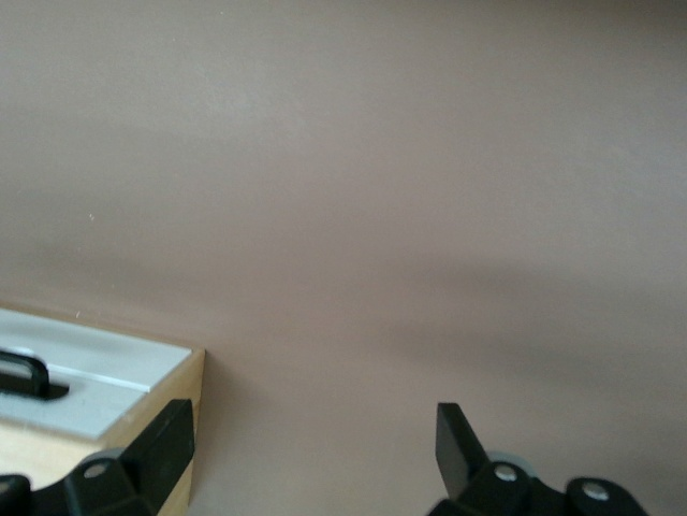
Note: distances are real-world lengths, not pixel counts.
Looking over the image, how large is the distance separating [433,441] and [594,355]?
22.5cm

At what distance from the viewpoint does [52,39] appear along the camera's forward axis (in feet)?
1.58

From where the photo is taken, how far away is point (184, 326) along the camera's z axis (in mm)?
538

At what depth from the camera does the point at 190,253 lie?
517mm

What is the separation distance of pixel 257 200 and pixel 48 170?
26.9cm

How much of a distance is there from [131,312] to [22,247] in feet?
0.55

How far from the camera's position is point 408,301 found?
50.3cm

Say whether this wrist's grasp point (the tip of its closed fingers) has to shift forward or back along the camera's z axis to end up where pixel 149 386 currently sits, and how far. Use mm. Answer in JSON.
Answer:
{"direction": "forward", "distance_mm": 273}

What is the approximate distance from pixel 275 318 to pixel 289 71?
0.960ft

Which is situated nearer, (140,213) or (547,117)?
(547,117)

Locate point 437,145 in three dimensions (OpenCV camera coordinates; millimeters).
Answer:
(102, -127, 464)

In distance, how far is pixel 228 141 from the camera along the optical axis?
0.48 meters

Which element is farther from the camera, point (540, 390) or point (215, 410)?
point (215, 410)

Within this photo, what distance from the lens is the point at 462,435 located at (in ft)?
0.40

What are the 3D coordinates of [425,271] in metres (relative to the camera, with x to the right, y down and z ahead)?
(0.094, 0.014, 0.493)

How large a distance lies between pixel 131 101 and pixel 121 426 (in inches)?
14.18

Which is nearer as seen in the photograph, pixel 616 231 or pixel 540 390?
pixel 616 231

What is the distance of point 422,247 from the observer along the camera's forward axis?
488mm

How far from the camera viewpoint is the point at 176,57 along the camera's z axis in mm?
473

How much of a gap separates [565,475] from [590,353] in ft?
0.56

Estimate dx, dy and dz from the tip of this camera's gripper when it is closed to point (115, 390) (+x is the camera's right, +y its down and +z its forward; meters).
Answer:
(-0.225, 0.074, 0.256)

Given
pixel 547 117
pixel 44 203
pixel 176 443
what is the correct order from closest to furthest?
pixel 176 443 → pixel 547 117 → pixel 44 203

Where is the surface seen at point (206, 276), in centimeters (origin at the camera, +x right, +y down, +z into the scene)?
(-17.5, 2.1, 52.1)

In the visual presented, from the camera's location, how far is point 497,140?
45.6 centimetres

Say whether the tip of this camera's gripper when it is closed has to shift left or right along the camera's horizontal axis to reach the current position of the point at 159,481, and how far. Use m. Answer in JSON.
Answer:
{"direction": "left", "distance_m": 0.045}

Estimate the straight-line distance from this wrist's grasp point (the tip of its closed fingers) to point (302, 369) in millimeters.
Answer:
382

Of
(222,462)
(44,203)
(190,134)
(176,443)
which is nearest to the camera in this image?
(176,443)
